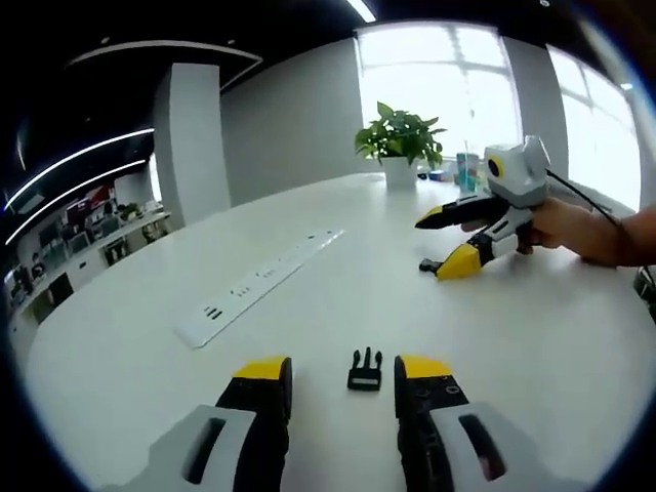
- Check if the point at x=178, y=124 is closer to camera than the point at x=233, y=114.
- yes
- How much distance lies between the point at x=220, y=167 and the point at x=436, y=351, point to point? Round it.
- 2.6 m
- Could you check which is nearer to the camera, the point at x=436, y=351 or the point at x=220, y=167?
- the point at x=436, y=351
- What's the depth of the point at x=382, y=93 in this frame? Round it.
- 1.8 m
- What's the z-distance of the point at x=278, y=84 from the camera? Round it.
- 2.0 m
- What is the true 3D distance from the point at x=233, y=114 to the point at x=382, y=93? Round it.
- 2.1 m
